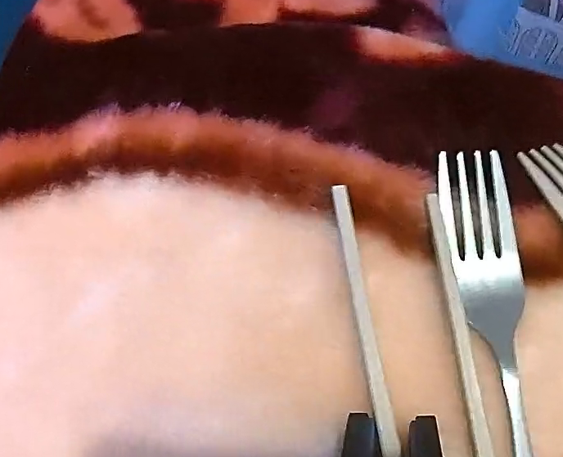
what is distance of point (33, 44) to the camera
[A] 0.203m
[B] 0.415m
A

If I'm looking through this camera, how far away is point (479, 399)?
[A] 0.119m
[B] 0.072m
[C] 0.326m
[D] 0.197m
A

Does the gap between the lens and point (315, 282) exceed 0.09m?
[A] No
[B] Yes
B

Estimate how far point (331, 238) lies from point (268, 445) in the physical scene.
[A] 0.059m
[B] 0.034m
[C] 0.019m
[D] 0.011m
A

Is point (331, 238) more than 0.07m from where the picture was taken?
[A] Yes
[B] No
A

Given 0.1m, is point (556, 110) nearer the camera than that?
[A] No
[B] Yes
A

